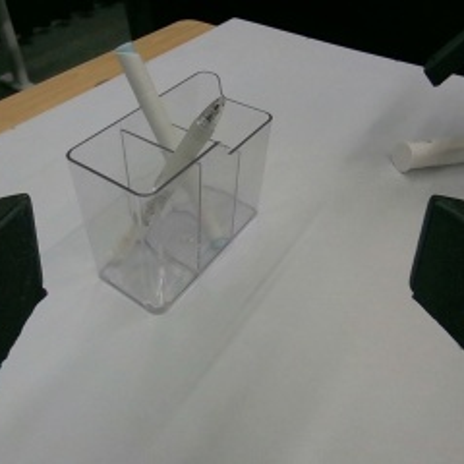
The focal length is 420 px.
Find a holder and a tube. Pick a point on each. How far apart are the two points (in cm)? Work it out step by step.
Holder: at (173, 194), depth ~ 21.5 cm
Tube: at (445, 151), depth ~ 36.5 cm
Difference across the image ~ 23.7 cm
Depth difference = 36.5 - 21.5 = 15.0 cm
Distance = sqrt(difference across the image**2 + depth difference**2) = sqrt(23.7**2 + 15.0**2) = 28.0 cm
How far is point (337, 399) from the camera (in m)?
0.229
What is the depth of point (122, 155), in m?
0.256
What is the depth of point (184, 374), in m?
0.241
